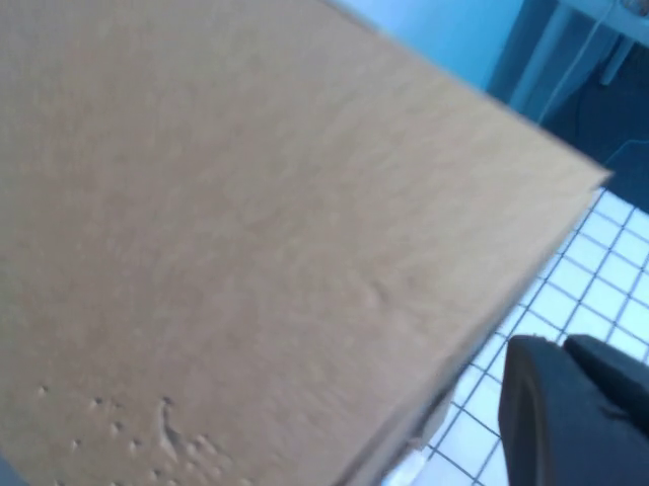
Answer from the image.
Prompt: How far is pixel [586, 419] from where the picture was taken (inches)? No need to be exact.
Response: about 3 inches

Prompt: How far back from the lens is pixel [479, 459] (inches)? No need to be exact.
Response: about 20 inches

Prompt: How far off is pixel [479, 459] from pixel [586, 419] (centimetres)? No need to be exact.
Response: about 47 centimetres

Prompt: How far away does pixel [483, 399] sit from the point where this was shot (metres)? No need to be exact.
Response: about 0.55 metres

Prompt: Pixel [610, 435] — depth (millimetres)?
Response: about 81 millimetres

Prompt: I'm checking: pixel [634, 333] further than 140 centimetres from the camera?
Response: no

